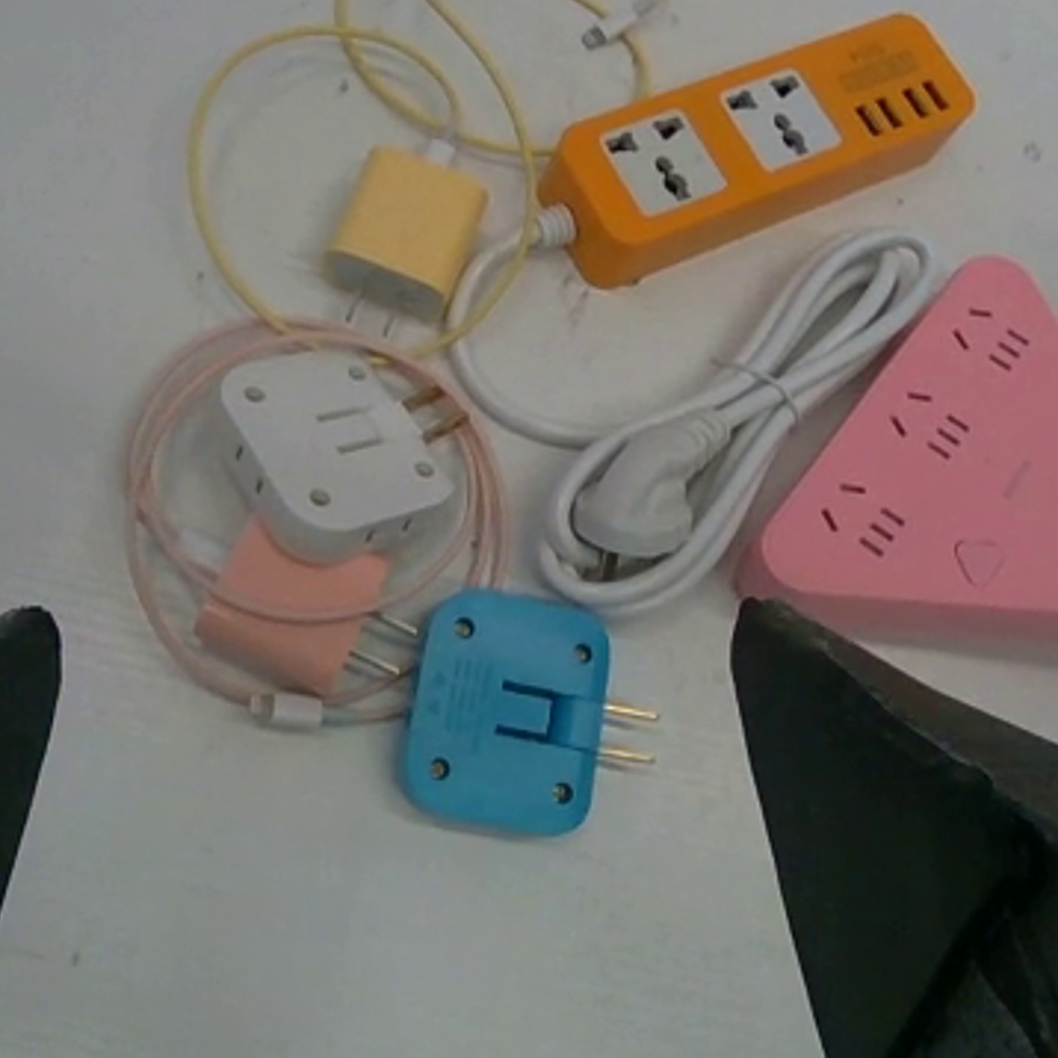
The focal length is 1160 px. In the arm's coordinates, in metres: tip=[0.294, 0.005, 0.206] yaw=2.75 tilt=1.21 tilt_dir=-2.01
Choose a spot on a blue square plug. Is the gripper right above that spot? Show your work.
Blue square plug: pixel (512, 716)
Going straight down, the gripper lands at: (327, 759)
Error right in the image: about 0.050 m
Error up in the image: about 0.011 m
Image right, in the arm's axes = (cos(yaw), sin(yaw)) = (cos(2.75), sin(2.75)) = (-0.924, 0.382)
Image up, in the arm's axes = (-sin(yaw), cos(yaw)) = (-0.382, -0.924)
Move = error right * image right + error up * image up = 0.050 * (-0.924, 0.382) + 0.011 * (-0.382, -0.924) = (-0.050, 0.009) m
Goal = tip + move = (0.294, 0.005) + (-0.050, 0.009) = (0.244, 0.014) m
Length of the move = sqrt((-0.050)^2 + 0.009^2) = 0.051 m
Lined up (within 0.02 m)? 0.051 >= 0.02, so no
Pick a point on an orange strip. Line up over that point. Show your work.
Orange strip: pixel (755, 140)
Going straight down, the gripper lands at: (327, 759)
Error right in the image: about 0.134 m
Error up in the image: about 0.201 m
Image right, in the arm's axes = (cos(yaw), sin(yaw)) = (cos(2.75), sin(2.75)) = (-0.924, 0.382)
Image up, in the arm's axes = (-sin(yaw), cos(yaw)) = (-0.382, -0.924)
Move = error right * image right + error up * image up = 0.134 * (-0.924, 0.382) + 0.201 * (-0.382, -0.924) = (-0.201, -0.135) m
Goal = tip + move = (0.294, 0.005) + (-0.201, -0.135) = (0.093, -0.130) m
Length of the move = sqrt((-0.201)^2 + (-0.135)^2) = 0.242 m
Lined up before moving (within 0.02 m)? 0.242 >= 0.02, so no
